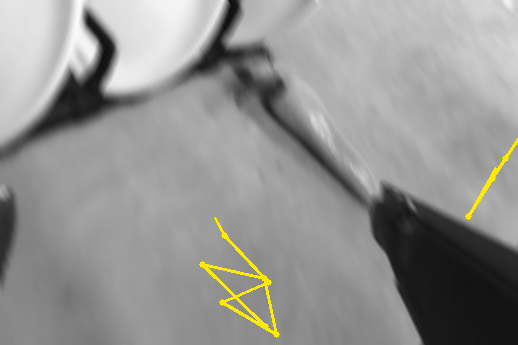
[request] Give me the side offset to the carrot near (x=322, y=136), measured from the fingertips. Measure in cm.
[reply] From here, 11 centimeters to the right.
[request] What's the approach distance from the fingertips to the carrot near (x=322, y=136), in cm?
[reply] I'd say 33 centimeters.
